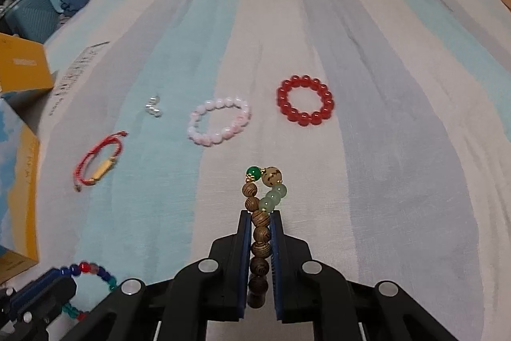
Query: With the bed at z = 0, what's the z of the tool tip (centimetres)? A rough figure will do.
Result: 8
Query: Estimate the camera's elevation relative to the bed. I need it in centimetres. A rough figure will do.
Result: 21
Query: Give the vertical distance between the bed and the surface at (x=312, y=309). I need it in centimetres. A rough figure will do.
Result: 13
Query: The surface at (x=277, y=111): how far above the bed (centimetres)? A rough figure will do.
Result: 0
